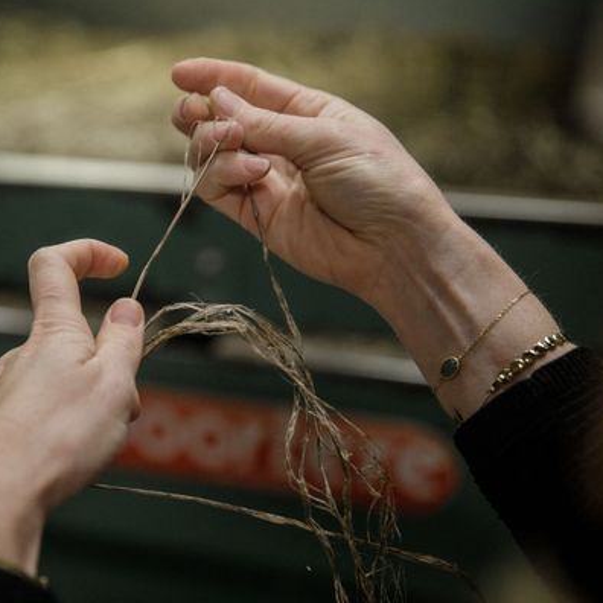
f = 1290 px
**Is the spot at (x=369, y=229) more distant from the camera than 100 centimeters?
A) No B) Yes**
A

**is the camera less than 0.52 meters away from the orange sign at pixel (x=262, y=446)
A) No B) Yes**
A

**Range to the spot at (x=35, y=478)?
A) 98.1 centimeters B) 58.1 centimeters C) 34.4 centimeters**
B

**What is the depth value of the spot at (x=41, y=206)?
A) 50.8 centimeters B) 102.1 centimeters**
B

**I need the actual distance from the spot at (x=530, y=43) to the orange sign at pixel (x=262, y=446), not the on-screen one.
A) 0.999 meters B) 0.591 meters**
B

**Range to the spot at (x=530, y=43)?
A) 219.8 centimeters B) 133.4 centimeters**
B

